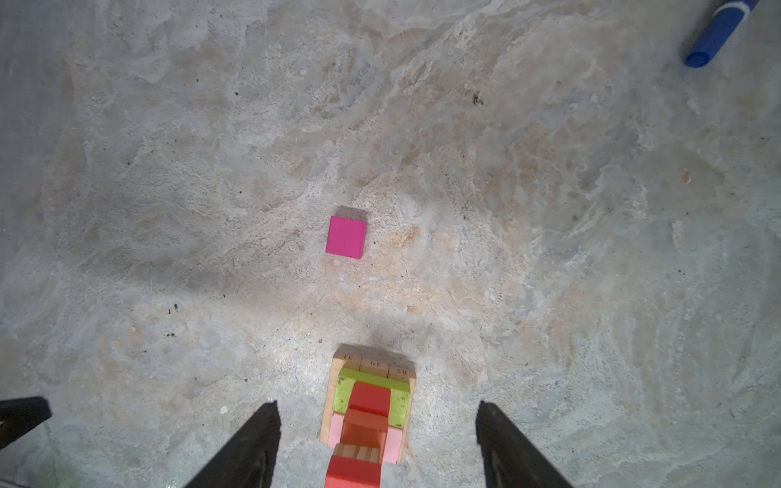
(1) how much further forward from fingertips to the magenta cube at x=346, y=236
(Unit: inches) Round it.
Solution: 6 in
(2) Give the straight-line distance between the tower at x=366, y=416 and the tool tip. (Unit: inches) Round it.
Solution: 4 in
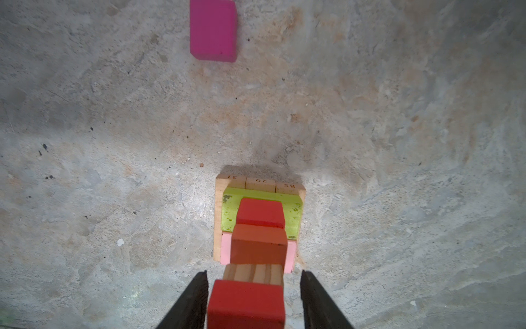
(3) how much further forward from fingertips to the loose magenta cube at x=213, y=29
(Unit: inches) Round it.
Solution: 4 in
